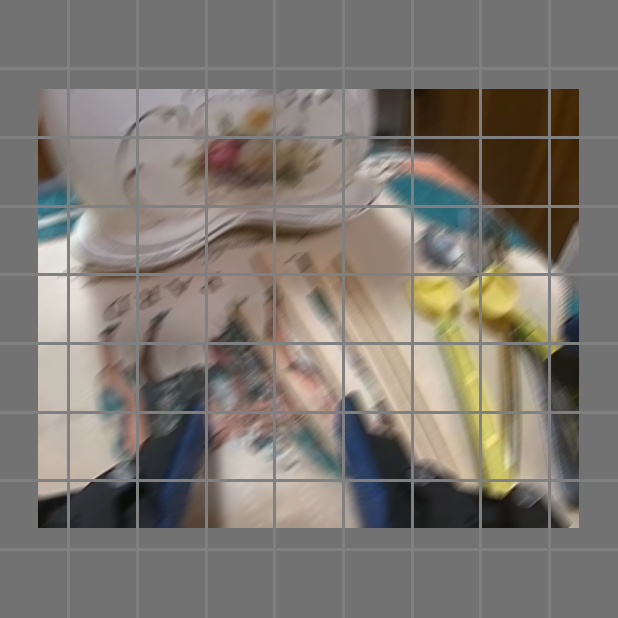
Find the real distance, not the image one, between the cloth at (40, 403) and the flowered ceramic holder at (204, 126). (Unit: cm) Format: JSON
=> {"answer_cm": 14.0}
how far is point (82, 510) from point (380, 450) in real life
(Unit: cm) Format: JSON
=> {"answer_cm": 7.4}
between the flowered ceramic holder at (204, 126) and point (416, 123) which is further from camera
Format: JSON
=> {"answer": "point (416, 123)"}
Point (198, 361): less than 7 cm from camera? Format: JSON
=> {"answer": false}
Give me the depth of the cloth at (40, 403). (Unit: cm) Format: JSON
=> {"answer_cm": 12.1}
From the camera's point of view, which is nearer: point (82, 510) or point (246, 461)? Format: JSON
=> {"answer": "point (82, 510)"}
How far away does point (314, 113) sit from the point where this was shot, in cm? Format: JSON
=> {"answer_cm": 14.5}
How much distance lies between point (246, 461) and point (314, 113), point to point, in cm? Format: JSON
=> {"answer_cm": 14.5}
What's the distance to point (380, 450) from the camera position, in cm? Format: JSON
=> {"answer_cm": 8.8}
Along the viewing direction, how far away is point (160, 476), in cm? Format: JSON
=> {"answer_cm": 7.5}
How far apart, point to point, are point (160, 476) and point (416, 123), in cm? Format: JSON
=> {"answer_cm": 68.2}
